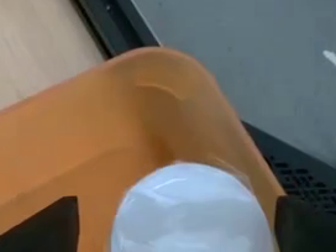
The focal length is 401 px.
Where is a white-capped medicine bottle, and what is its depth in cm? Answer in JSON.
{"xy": [190, 245], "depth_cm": 10.3}
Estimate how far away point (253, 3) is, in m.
1.264
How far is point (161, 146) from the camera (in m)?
0.174
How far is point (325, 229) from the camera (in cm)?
8.3
